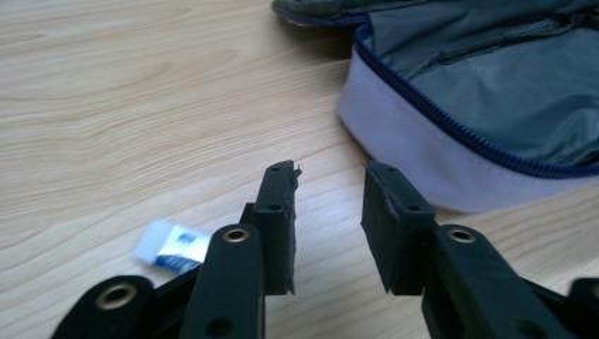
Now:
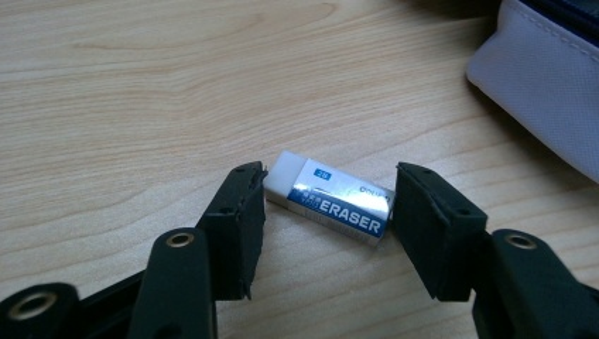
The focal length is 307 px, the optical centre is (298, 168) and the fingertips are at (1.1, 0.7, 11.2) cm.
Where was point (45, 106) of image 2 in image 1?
out of view
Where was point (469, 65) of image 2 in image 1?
[339, 101]
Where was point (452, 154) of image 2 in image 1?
[320, 177]
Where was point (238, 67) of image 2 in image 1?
[142, 111]
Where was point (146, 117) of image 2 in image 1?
[52, 163]
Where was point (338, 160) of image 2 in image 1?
[220, 189]
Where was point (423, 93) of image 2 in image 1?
[301, 126]
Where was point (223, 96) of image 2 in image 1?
[127, 139]
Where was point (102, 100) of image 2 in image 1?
[11, 150]
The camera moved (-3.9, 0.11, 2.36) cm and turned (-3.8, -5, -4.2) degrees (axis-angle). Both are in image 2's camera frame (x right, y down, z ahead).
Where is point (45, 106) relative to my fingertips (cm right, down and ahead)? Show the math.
Same point in image 1: out of view, so can't triangulate
Depth by eye ≈ 13.6 cm
Right of the camera = (x - centre x) · depth / focal length = (45 - 298) · 13.6 / 307 = -11.2 cm
Down from the camera = (y - centre y) · depth / focal length = (106 - 168) · 13.6 / 307 = -2.7 cm
From the fingertips = (right, down, depth) - fingertips = (-11.2, -2.7, 13.6) - (1.1, 0.7, 11.2) = (-12.3, -3.4, 2.4) cm
Between the fingers? no
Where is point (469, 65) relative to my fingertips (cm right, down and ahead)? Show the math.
Same point in image 1: (339, 101)
Lens distortion: small
Corrected for the turn = (339, 101) rotated by (3.8, 5, 4.2) degrees = (373, 82)
Shift in x = 373 - 469 = -96 px
Pixels from centre = 373 - 298 = 75 px
Depth = (focal length · move right - pixels from centre · move ahead) / shift = (307 · (-3.9) - 75 · 2.36) / (-96) = (-1197.3 - 177) / (-96) = -1374.3 / (-96) = 14.3 cm
Right of the camera = (x - centre x) · depth / focal length = (469 - 298) · 14.3 / 307 = 8.0 cm
Down from the camera = (y - centre y) · depth / focal length = (65 - 168) · 14.3 / 307 = -4.8 cm
From the fingertips = (right, down, depth) - fingertips = (8.0, -4.8, 14.3) - (1.1, 0.7, 11.2) = (6.9, -5.5, 3.1) cm
Between the fingers? no
